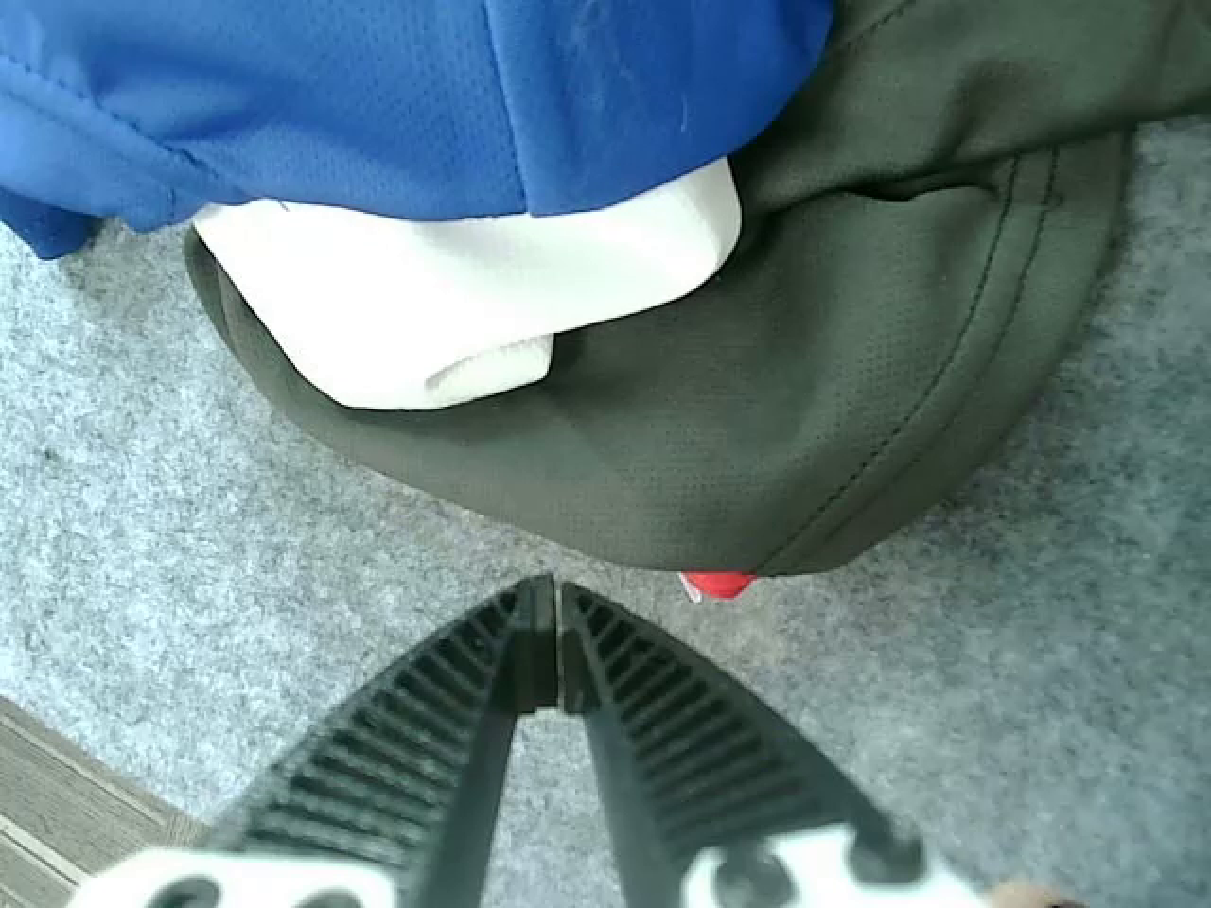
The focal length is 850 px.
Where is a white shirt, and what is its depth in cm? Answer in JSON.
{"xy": [456, 284], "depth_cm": 14.2}
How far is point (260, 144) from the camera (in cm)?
12.5
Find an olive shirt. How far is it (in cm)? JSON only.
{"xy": [833, 379], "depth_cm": 14.3}
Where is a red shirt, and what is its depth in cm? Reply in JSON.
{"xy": [719, 585], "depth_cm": 16.6}
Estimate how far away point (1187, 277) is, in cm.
15.9
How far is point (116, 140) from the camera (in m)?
0.132
